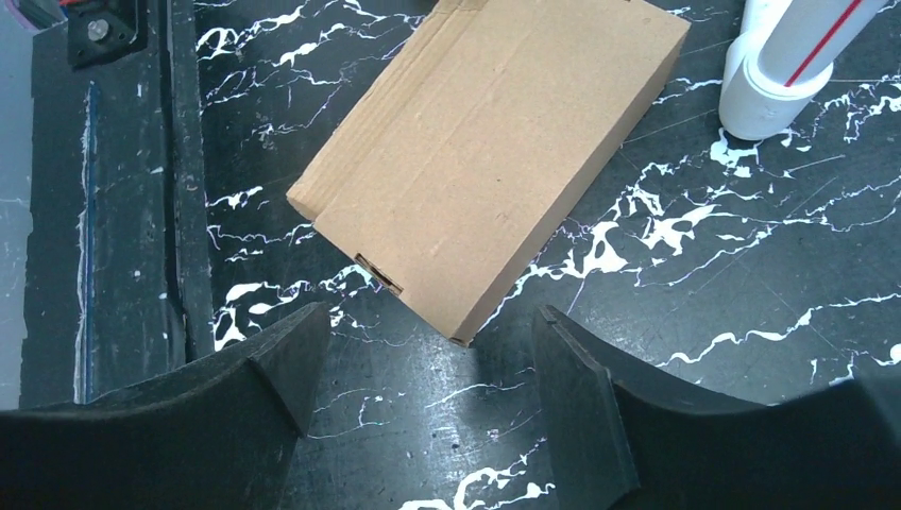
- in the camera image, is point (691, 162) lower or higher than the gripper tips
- In the camera image, point (691, 162) appears higher than the gripper tips.
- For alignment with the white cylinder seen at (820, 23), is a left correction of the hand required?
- no
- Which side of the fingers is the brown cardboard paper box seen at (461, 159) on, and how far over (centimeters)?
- 1.4 cm right, roughly.
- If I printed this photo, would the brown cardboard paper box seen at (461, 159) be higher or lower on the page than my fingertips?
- In the photo, the brown cardboard paper box seen at (461, 159) appears higher than the fingertips.
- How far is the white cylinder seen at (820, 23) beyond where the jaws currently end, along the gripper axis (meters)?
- Looks like 0.077 m.
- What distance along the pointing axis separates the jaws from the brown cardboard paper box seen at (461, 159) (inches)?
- The brown cardboard paper box seen at (461, 159): 3.7 in.
